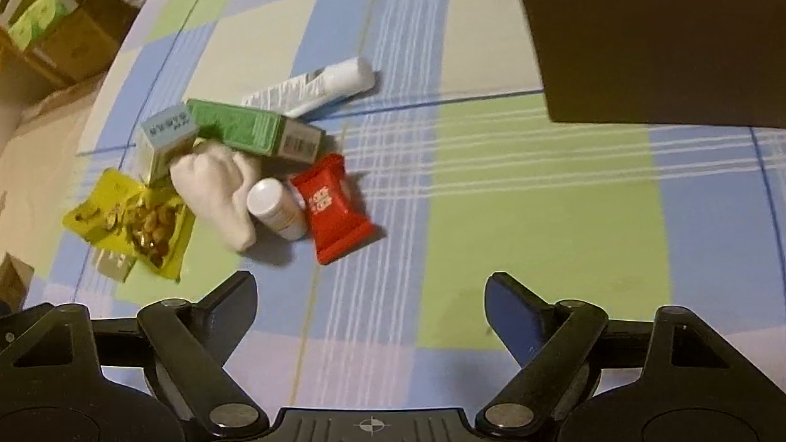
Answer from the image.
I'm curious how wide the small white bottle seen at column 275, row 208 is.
about 2.9 cm
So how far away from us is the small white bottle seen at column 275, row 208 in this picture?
about 30.0 cm
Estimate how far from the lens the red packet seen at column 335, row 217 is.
about 30.4 cm
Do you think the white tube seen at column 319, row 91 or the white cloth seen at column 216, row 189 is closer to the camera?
the white cloth
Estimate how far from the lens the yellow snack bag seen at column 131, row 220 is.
about 35.4 cm
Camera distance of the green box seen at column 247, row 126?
about 33.0 cm
